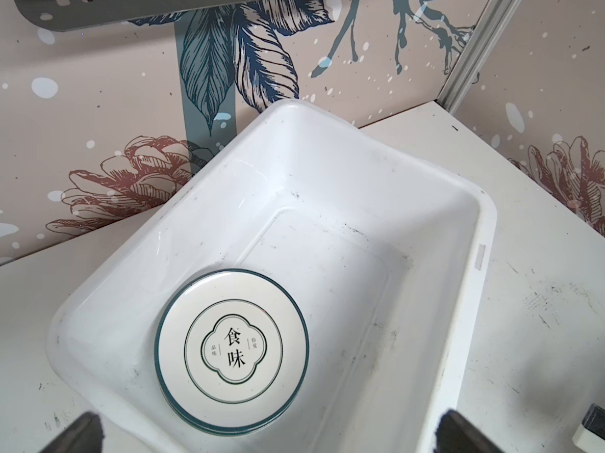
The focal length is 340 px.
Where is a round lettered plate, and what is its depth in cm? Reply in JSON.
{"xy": [230, 344], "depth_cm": 41.6}
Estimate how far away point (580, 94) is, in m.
0.62
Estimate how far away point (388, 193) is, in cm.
49.7
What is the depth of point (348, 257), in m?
0.53
